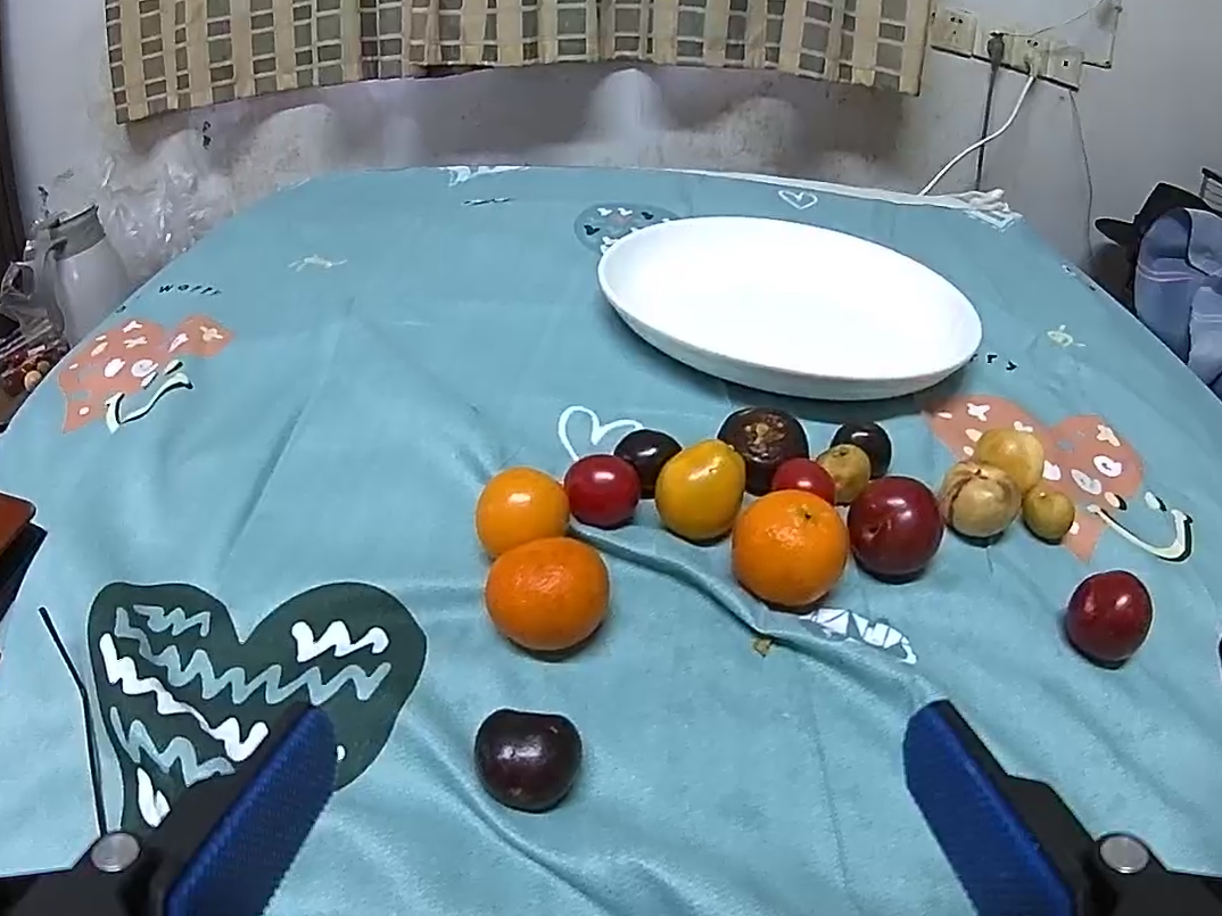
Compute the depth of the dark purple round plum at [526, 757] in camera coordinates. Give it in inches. I'd say 7.7 inches.
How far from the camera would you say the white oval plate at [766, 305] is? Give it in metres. It's about 0.465 metres away.
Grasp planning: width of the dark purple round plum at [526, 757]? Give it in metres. Roughly 0.031 metres.
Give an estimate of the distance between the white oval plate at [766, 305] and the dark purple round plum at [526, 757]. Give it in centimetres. Roughly 36.8 centimetres in a straight line.
